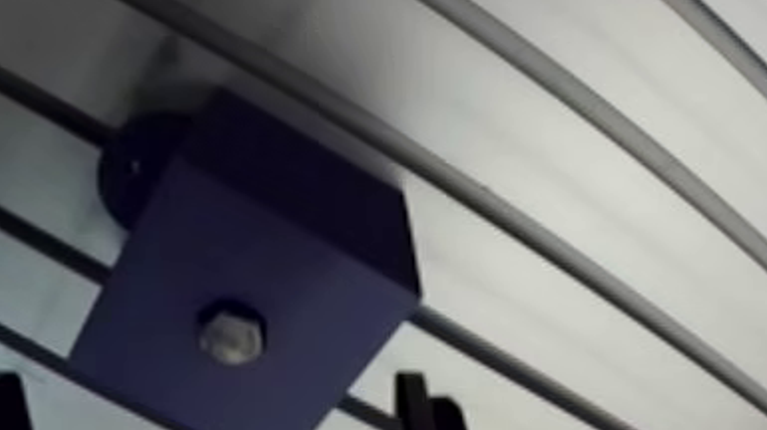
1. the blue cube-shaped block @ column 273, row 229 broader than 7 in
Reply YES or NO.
NO
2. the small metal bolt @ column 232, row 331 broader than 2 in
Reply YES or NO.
NO
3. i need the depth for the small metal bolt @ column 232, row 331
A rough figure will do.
Relative to the camera, the small metal bolt @ column 232, row 331 sits at a depth of 20 cm.
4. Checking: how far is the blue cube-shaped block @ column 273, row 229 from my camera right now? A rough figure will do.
The blue cube-shaped block @ column 273, row 229 sits 19 cm from the camera.
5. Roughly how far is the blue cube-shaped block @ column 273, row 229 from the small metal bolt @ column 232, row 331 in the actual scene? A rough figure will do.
Measured in 3D, the distance from the blue cube-shaped block @ column 273, row 229 to the small metal bolt @ column 232, row 331 is 3 cm.
